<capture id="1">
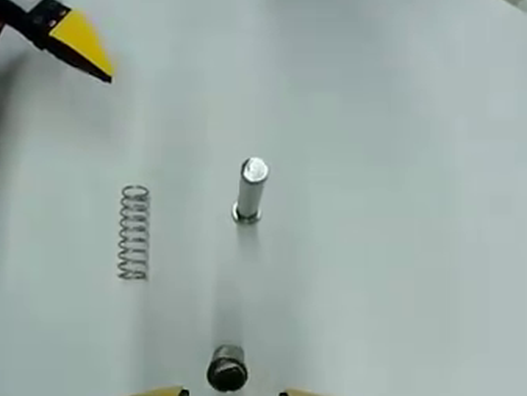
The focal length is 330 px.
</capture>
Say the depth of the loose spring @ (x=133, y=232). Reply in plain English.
Measured from the camera, the loose spring @ (x=133, y=232) is 0.181m away.
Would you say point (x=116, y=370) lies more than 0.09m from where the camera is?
Yep
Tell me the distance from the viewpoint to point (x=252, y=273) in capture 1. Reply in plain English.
In camera coordinates, point (x=252, y=273) in capture 1 has a depth of 0.181m.
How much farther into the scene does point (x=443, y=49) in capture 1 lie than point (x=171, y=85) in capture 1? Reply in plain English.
Point (x=443, y=49) in capture 1 is farther from the camera than point (x=171, y=85) in capture 1 by 0.060m.
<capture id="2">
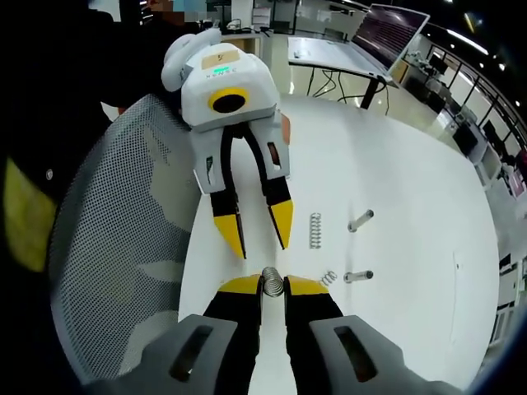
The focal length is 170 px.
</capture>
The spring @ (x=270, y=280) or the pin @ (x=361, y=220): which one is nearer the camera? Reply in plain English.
When the spring @ (x=270, y=280) and the pin @ (x=361, y=220) are compared by distance to the camera, the closer is the spring.
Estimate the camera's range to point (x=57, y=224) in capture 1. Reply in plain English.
Point (x=57, y=224) in capture 1 lies at roughly 0.177m from the camera.
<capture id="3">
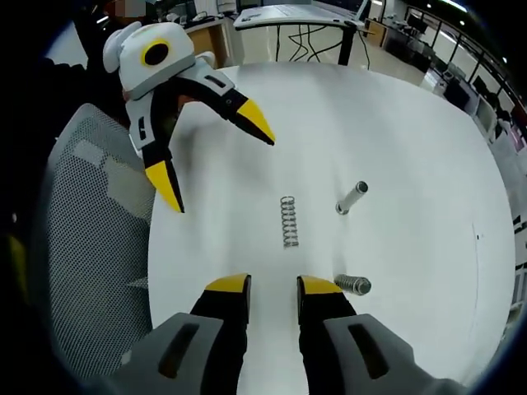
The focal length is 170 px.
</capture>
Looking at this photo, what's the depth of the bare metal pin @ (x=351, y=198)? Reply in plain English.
The photo places the bare metal pin @ (x=351, y=198) at a depth of 0.153m.
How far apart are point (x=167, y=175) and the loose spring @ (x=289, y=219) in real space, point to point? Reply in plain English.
Point (x=167, y=175) and the loose spring @ (x=289, y=219) sit about 0.132m from each other.
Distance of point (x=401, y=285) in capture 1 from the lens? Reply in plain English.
The distance from the camera to point (x=401, y=285) in capture 1 is 0.188m.
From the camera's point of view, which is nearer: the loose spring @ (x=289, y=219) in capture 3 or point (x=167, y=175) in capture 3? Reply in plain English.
For the loose spring @ (x=289, y=219) in capture 3 versus point (x=167, y=175) in capture 3, closer to the camera is point (x=167, y=175) in capture 3.
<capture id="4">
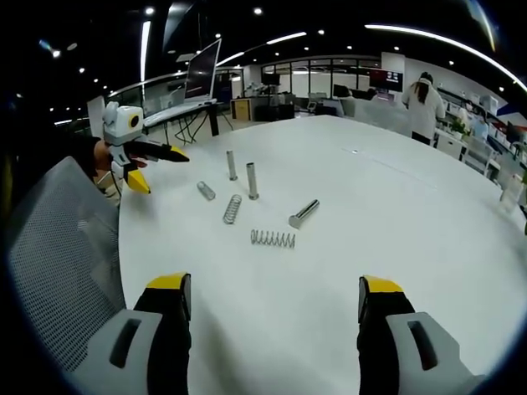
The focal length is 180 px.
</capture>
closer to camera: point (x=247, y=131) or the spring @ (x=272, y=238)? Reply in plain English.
In this photo, of point (x=247, y=131) and the spring @ (x=272, y=238), the one closer to the camera is the spring @ (x=272, y=238).
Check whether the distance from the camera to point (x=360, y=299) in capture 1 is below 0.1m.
Nope
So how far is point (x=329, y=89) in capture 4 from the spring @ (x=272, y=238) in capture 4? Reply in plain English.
The distance separating point (x=329, y=89) in capture 4 and the spring @ (x=272, y=238) in capture 4 is roughly 5.901m.
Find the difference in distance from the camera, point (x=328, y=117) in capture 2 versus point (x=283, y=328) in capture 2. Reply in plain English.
The depth of point (x=328, y=117) in capture 2 exceeds that of point (x=283, y=328) in capture 2 by 0.203m.
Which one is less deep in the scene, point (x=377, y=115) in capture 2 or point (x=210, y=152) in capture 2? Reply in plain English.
Of point (x=377, y=115) in capture 2 and point (x=210, y=152) in capture 2, the shallower in depth is point (x=210, y=152) in capture 2.
